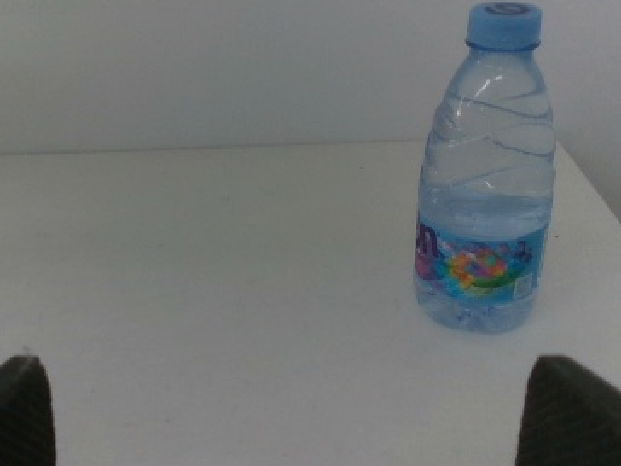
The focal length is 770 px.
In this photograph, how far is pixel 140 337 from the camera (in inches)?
16.50

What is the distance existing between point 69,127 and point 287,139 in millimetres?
185

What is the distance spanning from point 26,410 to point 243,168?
513 millimetres

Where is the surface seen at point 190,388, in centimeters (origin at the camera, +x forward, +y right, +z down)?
(38.4, -6.0, 7.7)

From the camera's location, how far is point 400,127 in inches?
25.41

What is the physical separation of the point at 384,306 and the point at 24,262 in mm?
230

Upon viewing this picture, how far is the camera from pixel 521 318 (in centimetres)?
42.1

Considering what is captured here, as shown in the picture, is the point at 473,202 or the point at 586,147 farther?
the point at 586,147

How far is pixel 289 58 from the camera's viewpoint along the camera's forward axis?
61.1 cm

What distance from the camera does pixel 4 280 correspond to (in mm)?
467

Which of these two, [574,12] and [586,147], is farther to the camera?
[586,147]

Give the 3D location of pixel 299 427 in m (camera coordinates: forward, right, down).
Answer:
(0.363, -0.005, 0.090)

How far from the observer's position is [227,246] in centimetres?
50.3

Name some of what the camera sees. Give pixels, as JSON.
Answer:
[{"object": "water bottle", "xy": [485, 181]}]

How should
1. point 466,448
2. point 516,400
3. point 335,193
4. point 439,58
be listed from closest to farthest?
point 466,448 → point 516,400 → point 335,193 → point 439,58

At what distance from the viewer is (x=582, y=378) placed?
11.0 centimetres

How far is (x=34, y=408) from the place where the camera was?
105 millimetres

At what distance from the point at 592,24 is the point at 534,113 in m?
0.285
